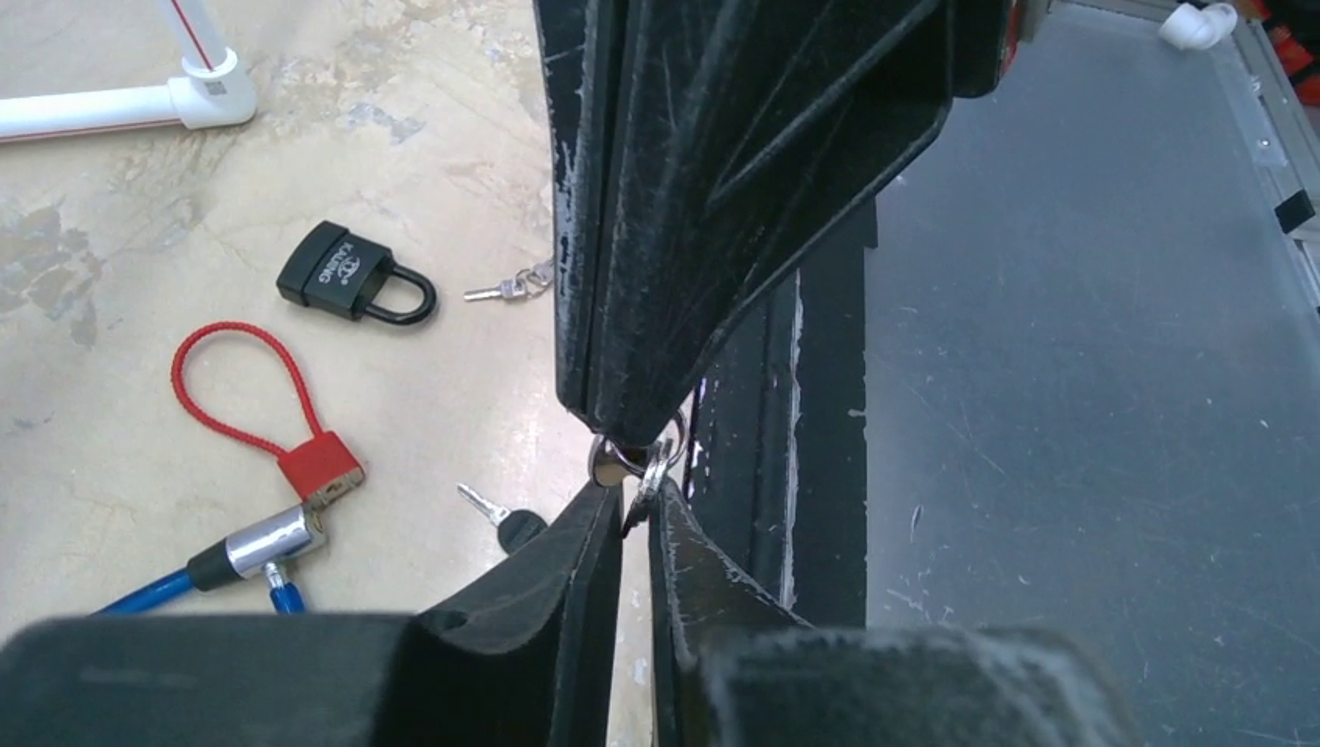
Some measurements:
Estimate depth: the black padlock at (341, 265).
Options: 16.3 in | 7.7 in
16.3 in
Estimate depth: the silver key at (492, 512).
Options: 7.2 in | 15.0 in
15.0 in
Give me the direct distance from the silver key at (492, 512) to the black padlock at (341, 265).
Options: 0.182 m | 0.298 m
0.182 m
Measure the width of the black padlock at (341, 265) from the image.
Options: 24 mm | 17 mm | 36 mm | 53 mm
53 mm
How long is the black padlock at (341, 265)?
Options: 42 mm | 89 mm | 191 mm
89 mm
